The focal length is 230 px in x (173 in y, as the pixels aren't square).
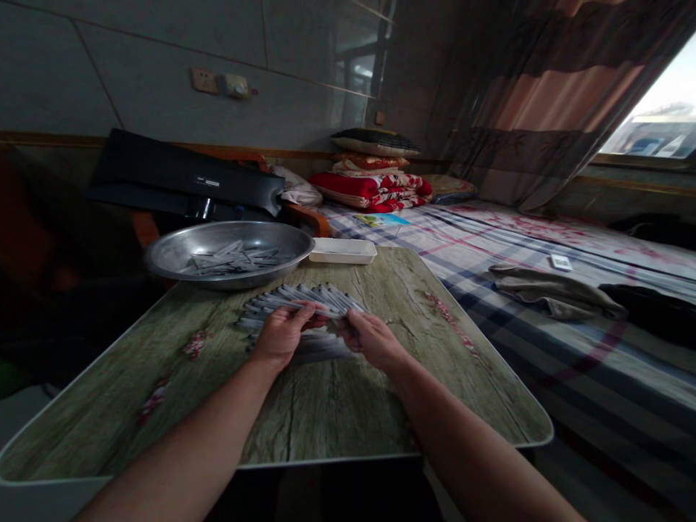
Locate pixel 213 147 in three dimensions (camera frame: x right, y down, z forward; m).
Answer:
(-0.633, -0.712, 1.047)

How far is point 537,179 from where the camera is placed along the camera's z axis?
1.703 meters

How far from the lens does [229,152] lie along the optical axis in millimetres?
1096

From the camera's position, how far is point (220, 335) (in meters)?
0.410

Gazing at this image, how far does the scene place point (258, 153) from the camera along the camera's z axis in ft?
3.883

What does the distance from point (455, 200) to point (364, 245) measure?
145.6 cm

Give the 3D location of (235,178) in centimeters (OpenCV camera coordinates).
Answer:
(-50.0, -49.2, 99.7)

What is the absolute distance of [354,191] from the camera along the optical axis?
116.5cm

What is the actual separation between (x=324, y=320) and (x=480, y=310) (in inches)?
19.25

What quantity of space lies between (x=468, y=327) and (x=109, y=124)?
1446mm

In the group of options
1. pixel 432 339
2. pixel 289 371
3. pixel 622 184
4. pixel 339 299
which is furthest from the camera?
pixel 622 184

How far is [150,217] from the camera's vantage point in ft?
2.645

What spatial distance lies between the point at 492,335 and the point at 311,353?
0.512 m

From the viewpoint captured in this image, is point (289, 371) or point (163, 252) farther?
point (163, 252)

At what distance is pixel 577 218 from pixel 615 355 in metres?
1.751

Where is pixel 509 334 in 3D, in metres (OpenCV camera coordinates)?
(0.422, 0.255, 0.592)

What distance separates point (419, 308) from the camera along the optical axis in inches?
20.80

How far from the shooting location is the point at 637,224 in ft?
4.863

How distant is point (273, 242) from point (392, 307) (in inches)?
16.88

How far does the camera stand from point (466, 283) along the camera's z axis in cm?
71.0

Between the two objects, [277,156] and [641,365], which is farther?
[277,156]

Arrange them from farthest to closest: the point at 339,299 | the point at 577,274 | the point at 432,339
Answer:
the point at 577,274, the point at 339,299, the point at 432,339

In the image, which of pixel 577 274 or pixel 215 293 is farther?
pixel 577 274
